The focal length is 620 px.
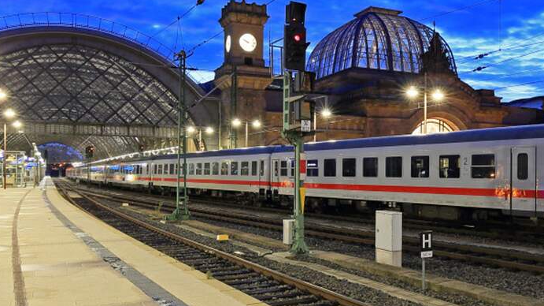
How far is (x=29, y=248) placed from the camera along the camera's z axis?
1765 cm

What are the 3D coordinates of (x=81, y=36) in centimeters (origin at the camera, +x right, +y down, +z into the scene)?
(-2234, -1390, 7737)

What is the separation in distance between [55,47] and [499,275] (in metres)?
73.9

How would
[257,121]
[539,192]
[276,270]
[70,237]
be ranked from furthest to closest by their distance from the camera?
[257,121]
[70,237]
[539,192]
[276,270]

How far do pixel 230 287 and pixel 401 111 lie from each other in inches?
2398

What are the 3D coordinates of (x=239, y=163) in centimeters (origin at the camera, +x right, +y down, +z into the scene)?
(-182, 61, 3768)

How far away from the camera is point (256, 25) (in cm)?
7097

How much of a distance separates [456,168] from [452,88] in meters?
53.4

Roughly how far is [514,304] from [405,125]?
61.5 m

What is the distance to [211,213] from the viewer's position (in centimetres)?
3129

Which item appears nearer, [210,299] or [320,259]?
[210,299]

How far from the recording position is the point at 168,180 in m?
49.0

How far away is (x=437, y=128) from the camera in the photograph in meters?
70.8

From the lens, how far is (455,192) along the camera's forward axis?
20494mm

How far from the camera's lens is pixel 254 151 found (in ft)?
118

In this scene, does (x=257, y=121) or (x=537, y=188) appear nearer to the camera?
(x=537, y=188)

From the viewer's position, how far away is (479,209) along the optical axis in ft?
64.7

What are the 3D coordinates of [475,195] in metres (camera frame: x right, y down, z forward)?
(6.58, 1.38, 19.49)

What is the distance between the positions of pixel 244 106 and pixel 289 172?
39.0 metres

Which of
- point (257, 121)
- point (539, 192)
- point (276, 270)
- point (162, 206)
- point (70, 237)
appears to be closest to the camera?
point (276, 270)

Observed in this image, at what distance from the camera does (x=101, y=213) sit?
112 feet

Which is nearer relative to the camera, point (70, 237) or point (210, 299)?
point (210, 299)

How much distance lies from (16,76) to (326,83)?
39631 millimetres
